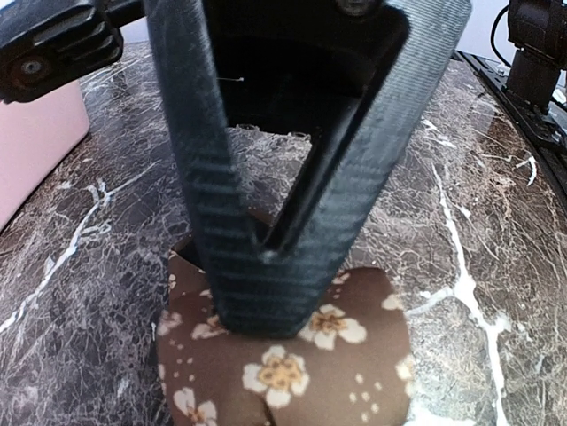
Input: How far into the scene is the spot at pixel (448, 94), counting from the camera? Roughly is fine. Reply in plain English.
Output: Around 0.28 m.
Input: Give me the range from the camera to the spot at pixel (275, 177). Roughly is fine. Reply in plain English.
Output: It's roughly 0.19 m from the lens.
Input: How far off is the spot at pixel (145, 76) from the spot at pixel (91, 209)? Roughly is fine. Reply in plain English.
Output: I'd say 0.24 m.
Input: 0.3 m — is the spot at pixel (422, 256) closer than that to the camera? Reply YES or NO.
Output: YES
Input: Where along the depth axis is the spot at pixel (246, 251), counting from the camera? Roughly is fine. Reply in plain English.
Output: 0.06 m, roughly.
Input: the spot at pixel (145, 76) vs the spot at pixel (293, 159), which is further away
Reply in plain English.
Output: It's the spot at pixel (145, 76).
